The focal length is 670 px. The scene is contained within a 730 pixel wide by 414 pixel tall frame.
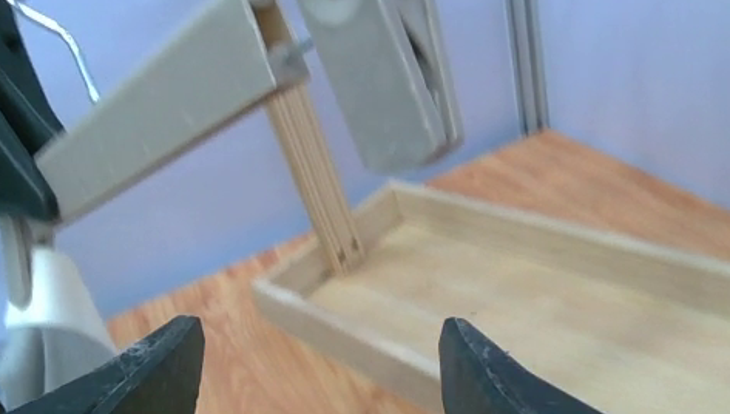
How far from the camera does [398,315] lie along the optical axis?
0.68 metres

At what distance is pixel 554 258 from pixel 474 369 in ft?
1.99

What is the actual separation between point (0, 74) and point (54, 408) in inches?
9.14

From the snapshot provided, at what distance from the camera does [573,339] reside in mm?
602

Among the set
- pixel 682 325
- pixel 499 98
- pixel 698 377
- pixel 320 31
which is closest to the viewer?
pixel 320 31

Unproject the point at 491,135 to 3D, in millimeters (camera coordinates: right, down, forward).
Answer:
(185, -104, 987)

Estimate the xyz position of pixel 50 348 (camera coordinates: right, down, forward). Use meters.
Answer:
(-0.141, 0.063, 0.288)

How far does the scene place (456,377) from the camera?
12.6 cm

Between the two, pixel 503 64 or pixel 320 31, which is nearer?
pixel 320 31

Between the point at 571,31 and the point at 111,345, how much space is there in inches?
28.50

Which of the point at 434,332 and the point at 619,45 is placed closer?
the point at 434,332

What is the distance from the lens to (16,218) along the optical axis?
0.941ft

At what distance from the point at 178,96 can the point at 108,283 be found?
72.5 cm

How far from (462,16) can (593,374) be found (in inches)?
20.44

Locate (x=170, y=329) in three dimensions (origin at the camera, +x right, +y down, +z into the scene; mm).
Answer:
(-40, 25, 133)

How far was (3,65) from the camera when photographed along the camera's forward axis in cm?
27.8

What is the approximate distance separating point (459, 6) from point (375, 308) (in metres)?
0.43

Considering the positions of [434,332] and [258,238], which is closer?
[434,332]

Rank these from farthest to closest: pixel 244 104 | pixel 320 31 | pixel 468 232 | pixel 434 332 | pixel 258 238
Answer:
pixel 258 238, pixel 468 232, pixel 434 332, pixel 244 104, pixel 320 31

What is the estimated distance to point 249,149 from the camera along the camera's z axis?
846 millimetres

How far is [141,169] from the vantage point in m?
0.21

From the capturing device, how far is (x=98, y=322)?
0.31 metres

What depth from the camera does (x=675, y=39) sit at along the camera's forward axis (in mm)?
705
